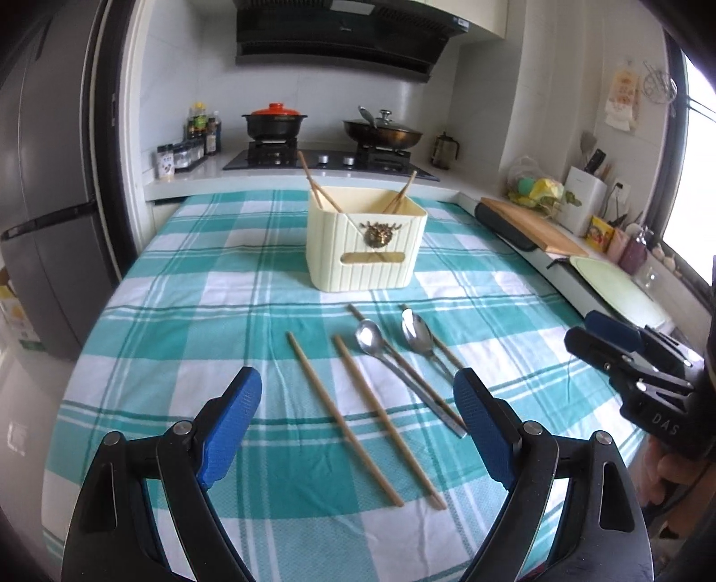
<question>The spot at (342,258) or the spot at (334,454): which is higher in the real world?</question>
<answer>spot at (342,258)</answer>
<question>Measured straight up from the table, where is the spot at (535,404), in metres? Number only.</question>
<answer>0.000</answer>
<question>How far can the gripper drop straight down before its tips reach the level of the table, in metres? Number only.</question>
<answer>0.143</answer>
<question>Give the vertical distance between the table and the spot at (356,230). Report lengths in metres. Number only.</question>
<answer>0.100</answer>
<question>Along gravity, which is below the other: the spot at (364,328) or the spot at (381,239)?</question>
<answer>spot at (364,328)</answer>
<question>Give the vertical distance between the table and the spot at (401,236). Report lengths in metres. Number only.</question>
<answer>0.093</answer>
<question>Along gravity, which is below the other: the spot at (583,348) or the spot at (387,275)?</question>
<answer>spot at (387,275)</answer>
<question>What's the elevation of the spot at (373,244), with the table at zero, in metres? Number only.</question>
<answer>0.080</answer>
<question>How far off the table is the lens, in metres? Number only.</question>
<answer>0.249</answer>
